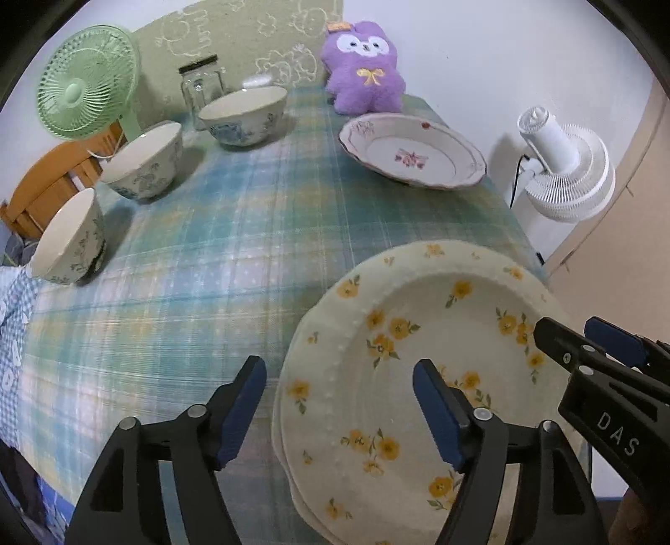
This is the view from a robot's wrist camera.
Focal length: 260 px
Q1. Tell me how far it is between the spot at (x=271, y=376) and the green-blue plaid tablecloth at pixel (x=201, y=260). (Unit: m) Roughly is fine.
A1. 0.12 metres

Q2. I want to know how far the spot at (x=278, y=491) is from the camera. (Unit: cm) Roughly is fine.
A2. 12 centimetres

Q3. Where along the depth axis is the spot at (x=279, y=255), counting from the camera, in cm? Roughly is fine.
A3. 21 centimetres

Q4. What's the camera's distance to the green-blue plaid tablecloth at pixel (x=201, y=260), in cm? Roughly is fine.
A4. 21 centimetres

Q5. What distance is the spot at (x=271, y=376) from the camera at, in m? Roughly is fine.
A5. 0.16 metres

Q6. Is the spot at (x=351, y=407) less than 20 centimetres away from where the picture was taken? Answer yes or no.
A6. Yes

